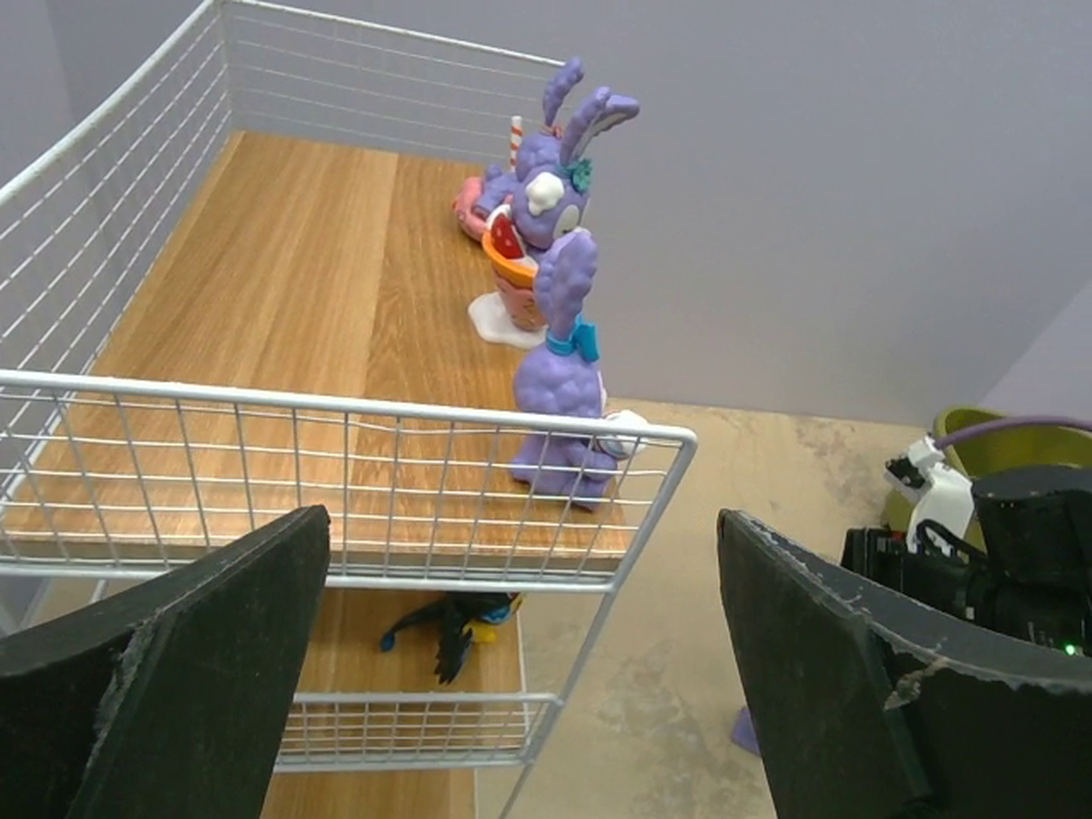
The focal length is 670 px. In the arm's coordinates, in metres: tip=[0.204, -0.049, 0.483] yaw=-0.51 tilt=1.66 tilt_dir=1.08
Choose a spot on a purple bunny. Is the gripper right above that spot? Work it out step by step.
Purple bunny: at (558, 383)
Where the gripper would land: (480, 656)
Offset right in the image ≈ 0.012 m
Offset up in the image ≈ 0.066 m
Image right, in the arm's axes = (cos(yaw), sin(yaw)) = (cos(-0.51), sin(-0.51)) = (0.873, -0.488)
Image up, in the arm's axes = (-sin(yaw), cos(yaw)) = (0.488, 0.873)
Move = offset right × image right + offset up × image up = 0.012 × (0.873, -0.488) + 0.066 × (0.488, 0.873) = (0.043, 0.052) m
New position = tip + move = (0.204, -0.049) + (0.043, 0.052) = (0.247, 0.003) m
Distance to move = √(0.043² + 0.052²) = 0.067 m
Lined up (within 0.02 m)? 0.067 ≥ 0.02, so no
